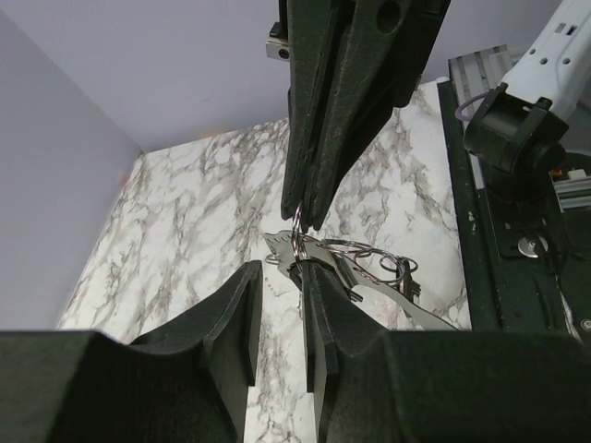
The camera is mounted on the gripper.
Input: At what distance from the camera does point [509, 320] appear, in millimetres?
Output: Approximately 392 millimeters.
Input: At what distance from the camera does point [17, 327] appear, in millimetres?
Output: Approximately 621 millimeters.
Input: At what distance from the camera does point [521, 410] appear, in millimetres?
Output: Approximately 29 millimeters.
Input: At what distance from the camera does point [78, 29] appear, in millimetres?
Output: Approximately 674 millimeters.
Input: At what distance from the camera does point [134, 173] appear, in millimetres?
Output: Approximately 867 millimeters.
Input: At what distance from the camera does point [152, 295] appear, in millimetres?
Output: Approximately 616 millimeters.
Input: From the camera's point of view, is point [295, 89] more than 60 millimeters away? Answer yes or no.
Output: Yes.
